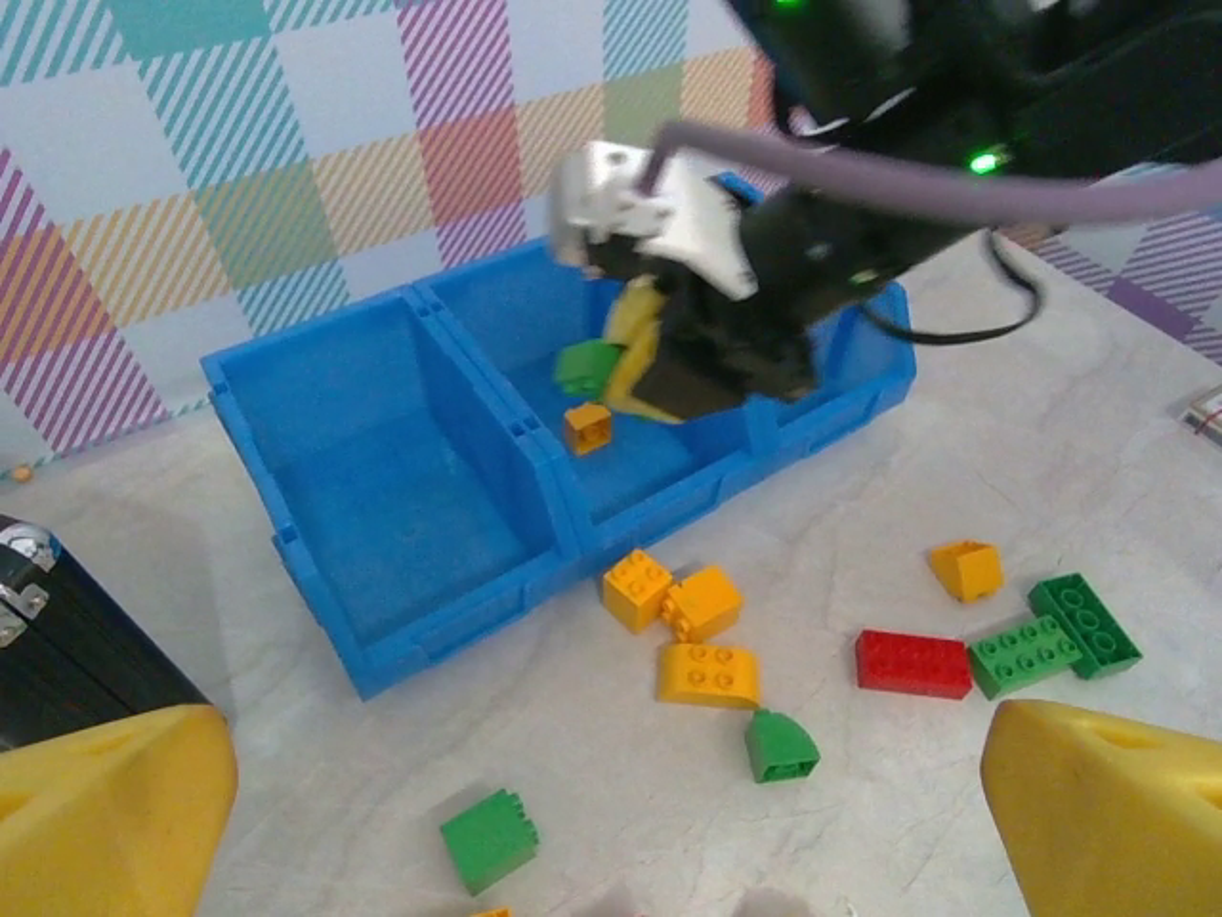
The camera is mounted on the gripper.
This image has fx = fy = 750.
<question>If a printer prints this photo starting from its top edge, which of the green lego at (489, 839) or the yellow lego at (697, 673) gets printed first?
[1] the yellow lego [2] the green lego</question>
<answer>1</answer>
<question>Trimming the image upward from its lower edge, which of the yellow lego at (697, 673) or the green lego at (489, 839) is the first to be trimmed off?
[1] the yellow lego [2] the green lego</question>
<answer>2</answer>
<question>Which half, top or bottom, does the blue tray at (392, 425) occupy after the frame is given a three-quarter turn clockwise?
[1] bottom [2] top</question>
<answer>1</answer>
